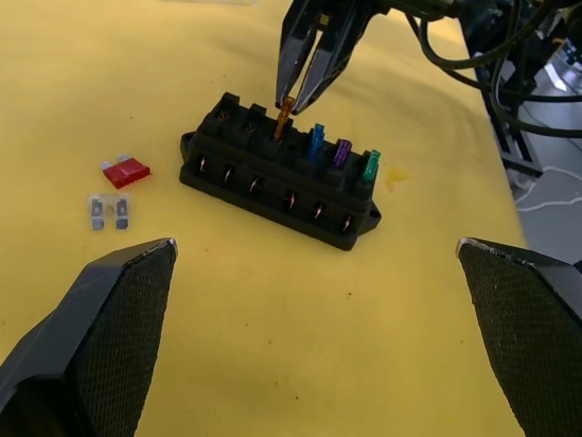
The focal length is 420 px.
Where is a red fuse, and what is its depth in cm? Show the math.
Pixel: (124, 171)
Edge pixels: (107, 177), (139, 163)
Size in the image = √((139 − 107)² + (177 − 163)²) = 35 px
True size ≈ 1.7 cm
Depth = focal length × true size ÷ size in the image = 420 × 1.7 ÷ 35 = 20.4 cm
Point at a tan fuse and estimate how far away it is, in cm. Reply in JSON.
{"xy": [283, 121], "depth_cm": 20.1}
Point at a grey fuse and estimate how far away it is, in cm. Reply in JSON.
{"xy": [109, 212], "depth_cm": 19.5}
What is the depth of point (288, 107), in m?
0.20
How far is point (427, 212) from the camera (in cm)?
24.8
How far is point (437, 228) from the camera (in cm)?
24.1
